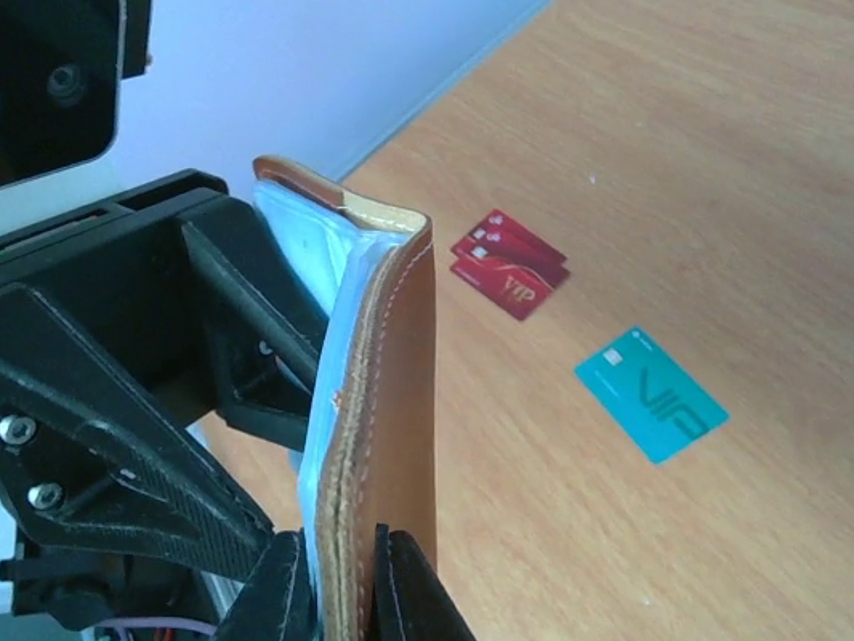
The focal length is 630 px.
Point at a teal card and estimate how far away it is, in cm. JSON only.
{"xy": [659, 406], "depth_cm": 40.1}
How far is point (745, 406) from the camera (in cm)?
37.8
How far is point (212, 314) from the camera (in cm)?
16.5
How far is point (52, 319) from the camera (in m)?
0.127
